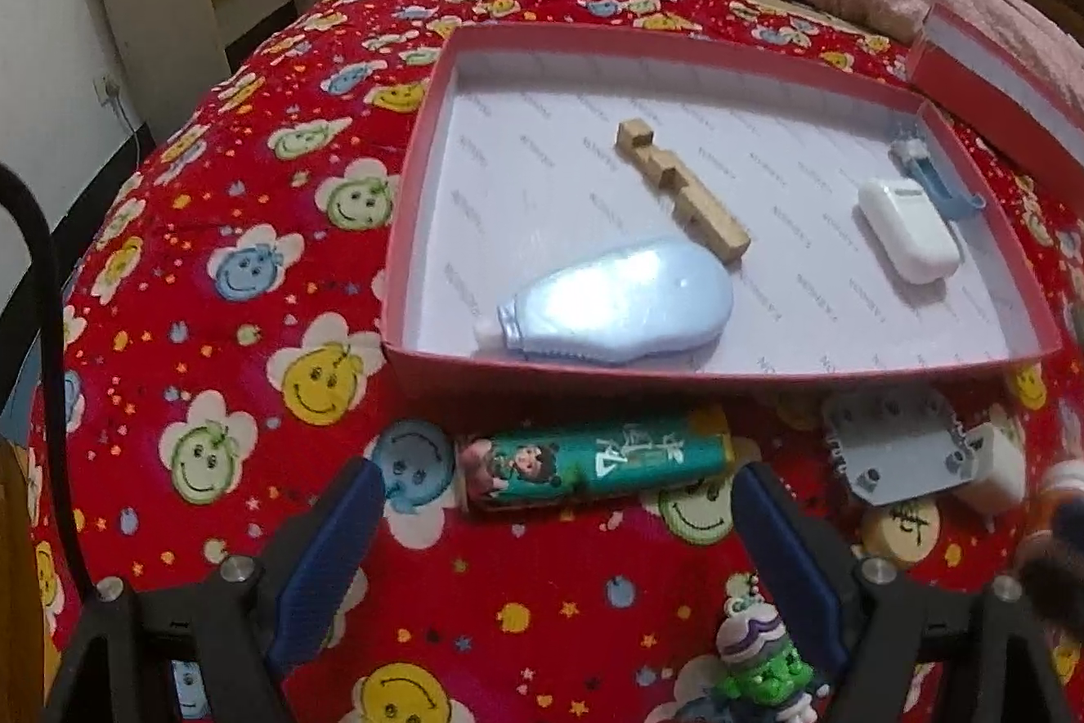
- After rotating the frame by 180°, which direction from the blue clip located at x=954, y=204, left or right, would you look to find the teal cartoon-printed tube?
- right
- To push the blue clip away from the teal cartoon-printed tube, should I put my hand on the right or left side of the blue clip, as seen from the camera?
- left
- Applying a synthetic depth-of-field filter focused right near the lens, which would lose more detail, the blue clip or the teal cartoon-printed tube?
- the blue clip
